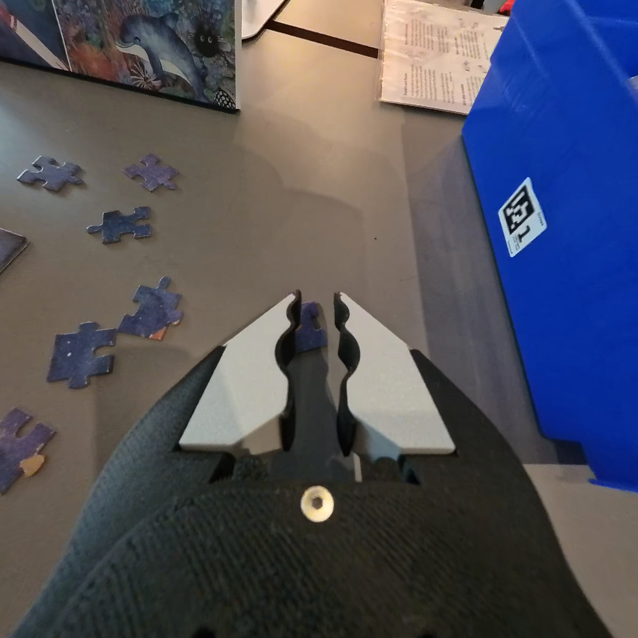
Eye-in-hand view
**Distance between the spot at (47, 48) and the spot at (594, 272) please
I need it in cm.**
42.9

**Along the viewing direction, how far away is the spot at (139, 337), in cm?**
15.8

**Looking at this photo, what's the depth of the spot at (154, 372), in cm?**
15.1

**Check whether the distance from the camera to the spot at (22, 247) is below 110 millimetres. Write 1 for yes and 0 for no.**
0

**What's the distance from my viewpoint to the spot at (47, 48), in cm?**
22.9

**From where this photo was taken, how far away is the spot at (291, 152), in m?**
0.226

